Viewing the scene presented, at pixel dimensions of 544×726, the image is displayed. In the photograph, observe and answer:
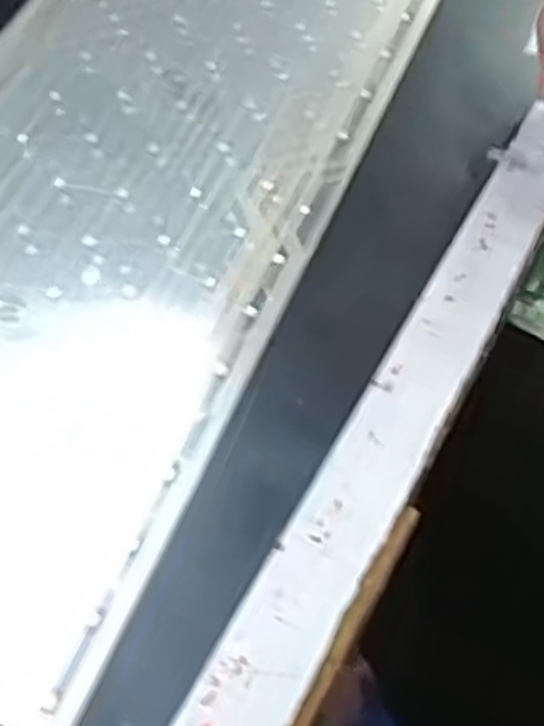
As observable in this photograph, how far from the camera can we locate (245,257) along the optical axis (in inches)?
10.47

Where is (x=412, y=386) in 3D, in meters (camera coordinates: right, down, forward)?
(0.036, 0.006, 0.251)

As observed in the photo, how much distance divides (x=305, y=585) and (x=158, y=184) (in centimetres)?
12.1

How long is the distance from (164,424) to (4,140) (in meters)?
0.105

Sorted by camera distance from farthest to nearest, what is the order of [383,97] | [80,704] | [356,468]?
[383,97] → [356,468] → [80,704]

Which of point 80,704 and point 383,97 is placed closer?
point 80,704

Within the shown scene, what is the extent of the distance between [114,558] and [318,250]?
0.100 metres

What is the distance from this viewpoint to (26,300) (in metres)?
0.259

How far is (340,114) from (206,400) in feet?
0.341

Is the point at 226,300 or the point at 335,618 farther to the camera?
the point at 226,300

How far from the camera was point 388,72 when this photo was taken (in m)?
0.301

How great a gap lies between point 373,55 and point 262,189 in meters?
0.065

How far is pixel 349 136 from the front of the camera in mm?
288

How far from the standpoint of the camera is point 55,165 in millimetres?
279

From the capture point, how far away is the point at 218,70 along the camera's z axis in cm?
29.8

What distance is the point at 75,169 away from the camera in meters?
0.279

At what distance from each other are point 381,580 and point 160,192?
0.124 meters

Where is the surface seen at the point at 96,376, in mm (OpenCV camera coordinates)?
(-46, 3, 251)

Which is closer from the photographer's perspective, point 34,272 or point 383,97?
point 34,272

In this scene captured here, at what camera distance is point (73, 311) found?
0.846 feet

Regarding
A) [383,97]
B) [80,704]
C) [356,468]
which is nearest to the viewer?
[80,704]

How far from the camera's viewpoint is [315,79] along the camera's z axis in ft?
0.979

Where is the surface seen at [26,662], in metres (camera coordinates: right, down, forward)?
(-0.054, 0.065, 0.219)
